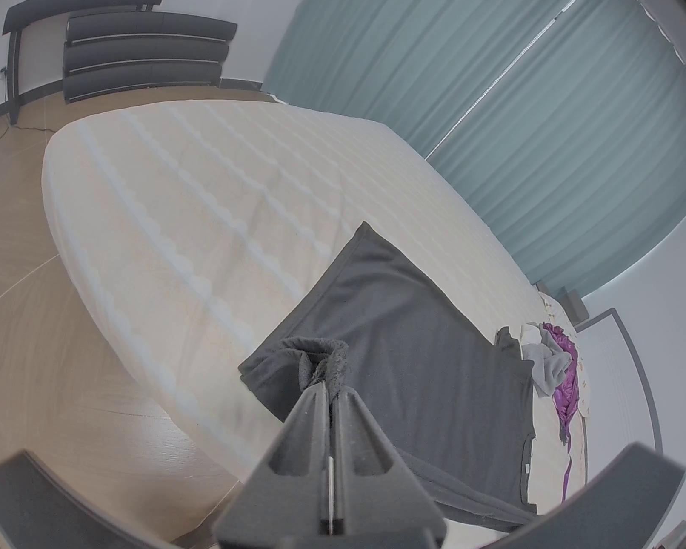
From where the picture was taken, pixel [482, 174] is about 132.1 cm away.
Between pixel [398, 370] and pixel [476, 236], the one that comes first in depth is pixel [398, 370].
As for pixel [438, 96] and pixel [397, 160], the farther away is pixel [438, 96].
